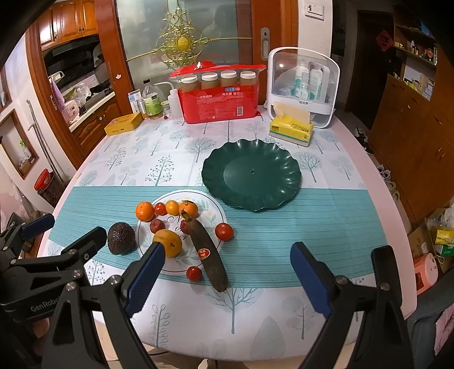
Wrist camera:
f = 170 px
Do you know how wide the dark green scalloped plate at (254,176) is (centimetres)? 23.8 centimetres
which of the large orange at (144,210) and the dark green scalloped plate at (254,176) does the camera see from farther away The dark green scalloped plate
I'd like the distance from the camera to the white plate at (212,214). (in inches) 14.4 inches
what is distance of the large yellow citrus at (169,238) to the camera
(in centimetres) 28.3 centimetres
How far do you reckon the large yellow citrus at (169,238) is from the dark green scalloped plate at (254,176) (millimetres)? 246 millimetres
